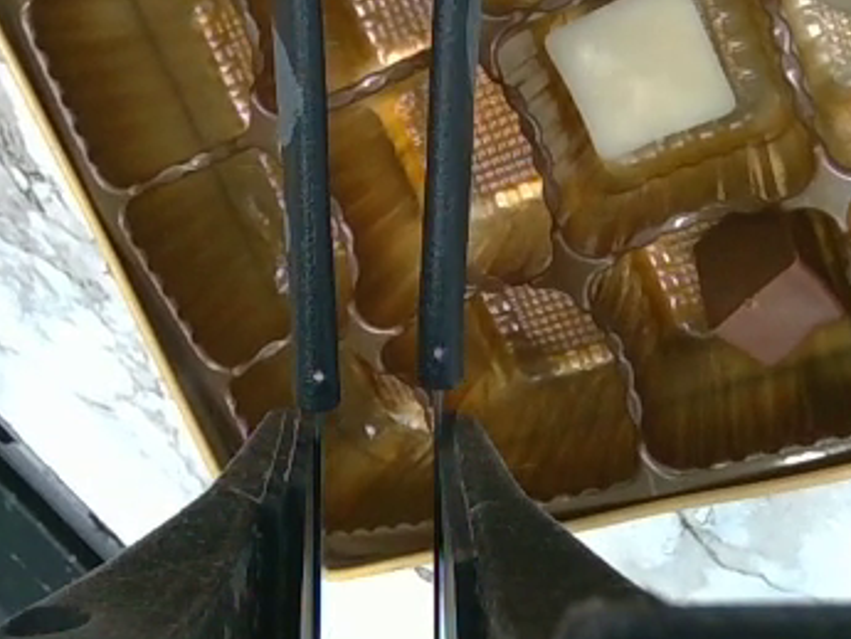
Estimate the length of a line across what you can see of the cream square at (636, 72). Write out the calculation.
True span ≈ 2.6 cm
Edge pixels: (576, 100), (708, 39)
Span in the image = √((708 − 576)² + (100 − 39)²) = 145 px
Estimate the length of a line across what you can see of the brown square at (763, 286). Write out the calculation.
True span ≈ 2.1 cm
Edge pixels: (706, 308), (822, 264)
Span in the image = √((822 − 706)² + (308 − 264)²) = 124 px
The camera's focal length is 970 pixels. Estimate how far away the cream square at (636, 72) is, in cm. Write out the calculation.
Distance = focal length × true span / span in the image = 970 × 2.6 / 145 = 17.4 cm
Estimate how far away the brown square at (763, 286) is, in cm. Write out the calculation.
Distance = focal length × true span / span in the image = 970 × 2.1 / 124 = 16.4 cm
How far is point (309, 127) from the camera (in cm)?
11.2
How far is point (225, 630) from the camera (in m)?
0.077
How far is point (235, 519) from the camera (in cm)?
9.9
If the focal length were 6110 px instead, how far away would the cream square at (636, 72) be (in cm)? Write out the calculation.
Distance = focal length × true span / span in the image = 6110 × 2.6 / 145 = 109.6 cm
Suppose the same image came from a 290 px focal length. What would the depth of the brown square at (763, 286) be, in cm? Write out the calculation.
Distance = focal length × true span / span in the image = 290 × 2.1 / 124 = 4.9 cm
